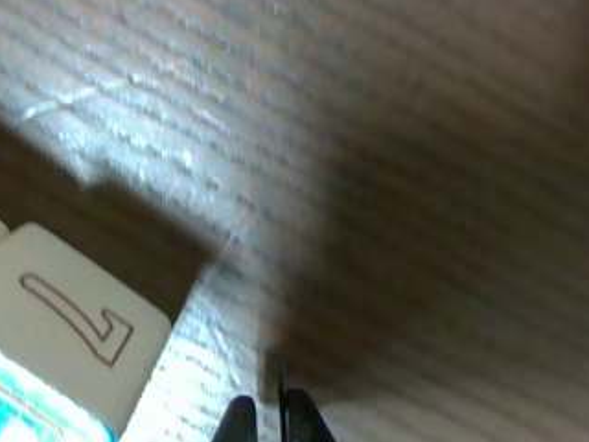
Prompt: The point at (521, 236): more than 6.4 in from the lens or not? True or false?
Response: false

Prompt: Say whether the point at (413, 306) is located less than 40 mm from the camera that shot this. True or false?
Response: false

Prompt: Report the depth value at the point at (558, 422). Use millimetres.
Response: 102 mm

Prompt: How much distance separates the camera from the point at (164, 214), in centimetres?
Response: 9.4 cm

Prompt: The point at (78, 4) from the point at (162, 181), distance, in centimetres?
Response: 2.9 cm

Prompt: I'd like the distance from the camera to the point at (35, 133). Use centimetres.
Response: 9.1 cm

